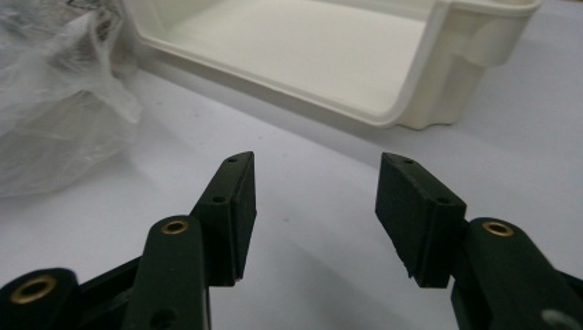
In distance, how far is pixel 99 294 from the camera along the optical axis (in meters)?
0.063

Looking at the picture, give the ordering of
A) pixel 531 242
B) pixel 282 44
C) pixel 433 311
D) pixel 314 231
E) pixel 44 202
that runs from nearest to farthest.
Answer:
pixel 531 242
pixel 433 311
pixel 314 231
pixel 44 202
pixel 282 44

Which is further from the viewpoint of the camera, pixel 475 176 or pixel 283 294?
pixel 475 176

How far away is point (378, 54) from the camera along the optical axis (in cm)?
24.4

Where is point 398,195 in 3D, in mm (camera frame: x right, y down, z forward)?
(33, 9, 90)

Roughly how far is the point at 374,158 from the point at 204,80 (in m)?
0.148

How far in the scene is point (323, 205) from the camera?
0.153 m

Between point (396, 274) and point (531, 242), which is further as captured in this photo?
point (396, 274)

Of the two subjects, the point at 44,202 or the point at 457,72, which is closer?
the point at 457,72

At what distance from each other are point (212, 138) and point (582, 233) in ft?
0.647

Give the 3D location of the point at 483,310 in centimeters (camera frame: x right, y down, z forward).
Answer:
(3.9, 2.9, 6.0)

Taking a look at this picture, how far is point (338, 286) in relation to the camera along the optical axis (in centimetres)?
12.6

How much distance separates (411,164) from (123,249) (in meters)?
0.136

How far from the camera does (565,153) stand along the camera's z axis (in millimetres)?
165

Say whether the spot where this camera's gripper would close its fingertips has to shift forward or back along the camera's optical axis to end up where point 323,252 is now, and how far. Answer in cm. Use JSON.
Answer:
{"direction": "forward", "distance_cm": 2.4}

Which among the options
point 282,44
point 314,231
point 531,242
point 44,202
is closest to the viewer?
point 531,242

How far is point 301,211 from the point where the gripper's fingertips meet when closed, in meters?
0.043

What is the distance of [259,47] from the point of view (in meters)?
0.265

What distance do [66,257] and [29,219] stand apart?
3.9 cm

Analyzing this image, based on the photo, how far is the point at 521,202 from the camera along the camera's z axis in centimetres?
14.6

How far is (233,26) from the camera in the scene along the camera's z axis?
0.296 m

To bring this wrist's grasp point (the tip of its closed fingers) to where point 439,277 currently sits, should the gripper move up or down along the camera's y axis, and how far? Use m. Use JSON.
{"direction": "down", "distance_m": 0.021}

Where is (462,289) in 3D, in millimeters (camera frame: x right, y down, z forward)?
(40, 29, 69)

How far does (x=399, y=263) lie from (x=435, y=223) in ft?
0.216

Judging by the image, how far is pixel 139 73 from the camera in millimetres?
250

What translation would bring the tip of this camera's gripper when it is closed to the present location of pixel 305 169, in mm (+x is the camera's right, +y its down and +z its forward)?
(0, -6, 57)
